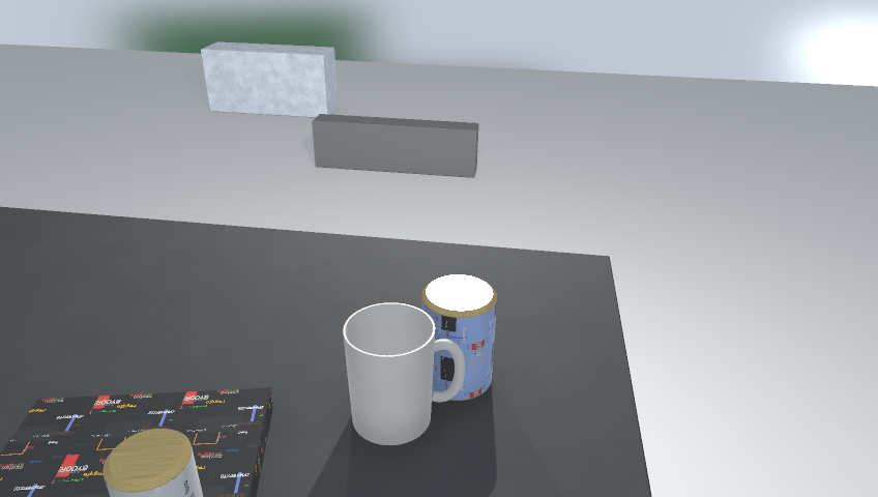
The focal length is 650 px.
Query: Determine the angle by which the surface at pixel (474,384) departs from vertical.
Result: around 0 deg
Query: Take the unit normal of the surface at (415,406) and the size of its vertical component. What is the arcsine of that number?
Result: around 2 deg
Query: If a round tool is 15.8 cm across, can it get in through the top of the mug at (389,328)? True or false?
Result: false
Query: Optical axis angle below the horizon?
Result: around 29 deg
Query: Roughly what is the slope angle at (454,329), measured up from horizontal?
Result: around 90 deg
